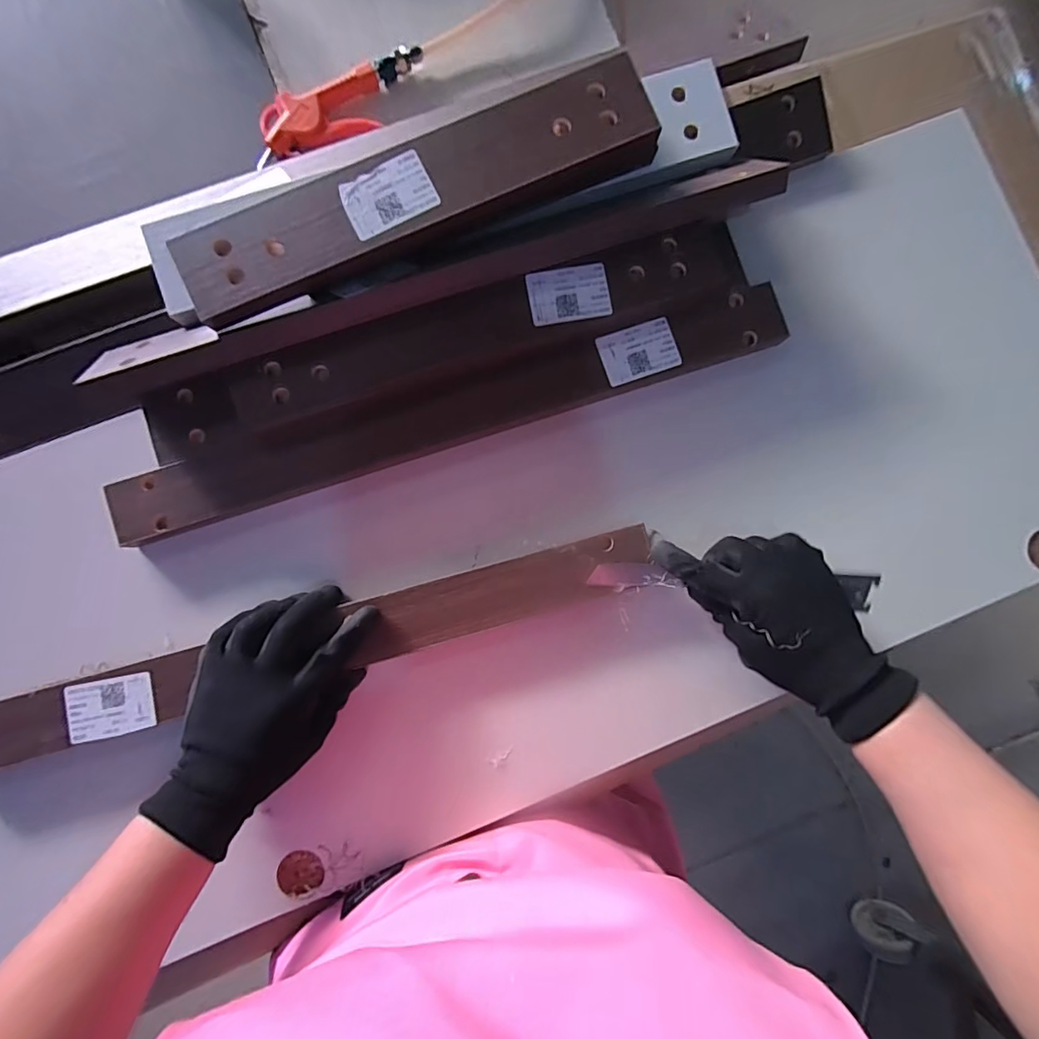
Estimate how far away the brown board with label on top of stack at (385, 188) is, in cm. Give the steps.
Opposite edges: (187, 288), (649, 100)
Real size ≈ 33.2 cm
Size in the image = √((649 - 187)² + (288 - 100)²) = 499 px
Focal length ≈ 490 px
Distance = focal length × real size / size in the image = 490 × 33.2 / 499 = 32.6 cm
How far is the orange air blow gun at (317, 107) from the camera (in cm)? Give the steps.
Opposite edges: (259, 126), (421, 62)
Real size ≈ 19.1 cm
Size in the image = √((421 - 259)² + (126 - 62)²) = 174 px
Distance = focal length × real size / size in the image = 490 × 19.1 / 174 = 53.8 cm
